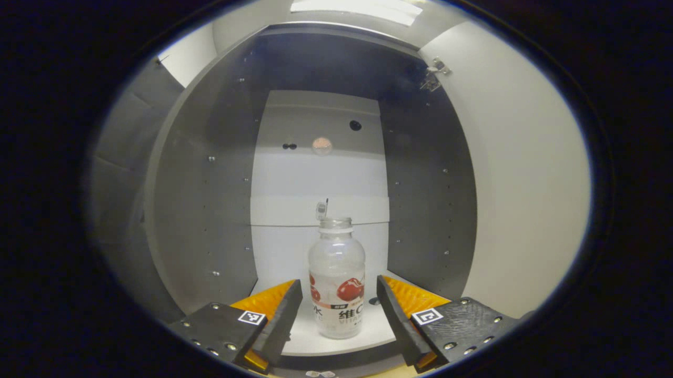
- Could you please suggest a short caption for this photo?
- Gripper reaching for a bottle
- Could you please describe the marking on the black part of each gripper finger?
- Each has a small square black-and-white marker on it.
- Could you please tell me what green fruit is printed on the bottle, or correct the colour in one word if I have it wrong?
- Red
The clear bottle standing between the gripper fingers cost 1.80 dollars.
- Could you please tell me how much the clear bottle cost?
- The clear bottle cost 1.80 dollars.
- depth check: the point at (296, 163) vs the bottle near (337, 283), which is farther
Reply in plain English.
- Of the point at (296, 163) and the bottle near (337, 283), the one with the larger depth is the point at (296, 163).
